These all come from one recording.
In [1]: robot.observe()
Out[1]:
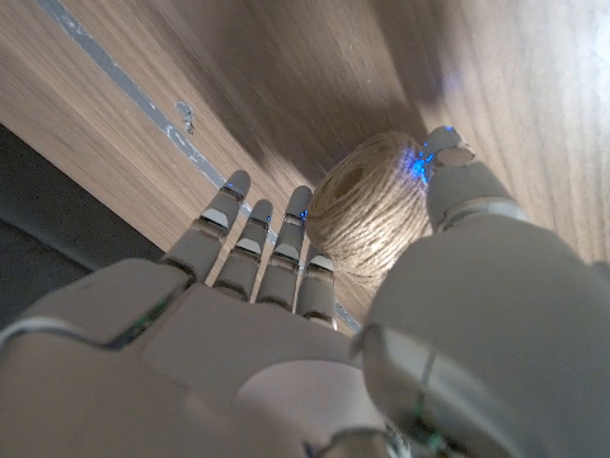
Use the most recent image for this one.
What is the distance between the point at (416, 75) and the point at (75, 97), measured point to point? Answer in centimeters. 27.2 centimetres.
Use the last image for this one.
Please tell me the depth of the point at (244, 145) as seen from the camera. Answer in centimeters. 20.6 centimetres.
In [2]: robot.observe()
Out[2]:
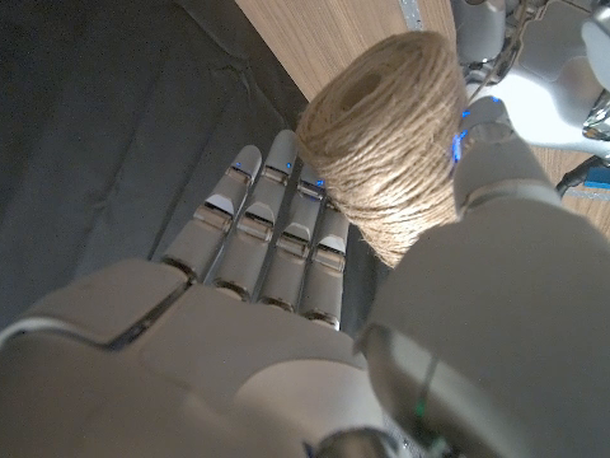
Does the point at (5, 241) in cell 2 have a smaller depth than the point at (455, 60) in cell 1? Nope.
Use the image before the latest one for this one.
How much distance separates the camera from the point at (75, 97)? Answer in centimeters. 23.7 centimetres.
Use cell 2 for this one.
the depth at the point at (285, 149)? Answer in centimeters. 14.1 centimetres.
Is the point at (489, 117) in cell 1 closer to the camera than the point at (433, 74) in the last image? Nope.
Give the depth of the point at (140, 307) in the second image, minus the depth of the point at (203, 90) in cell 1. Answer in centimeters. -12.1 centimetres.
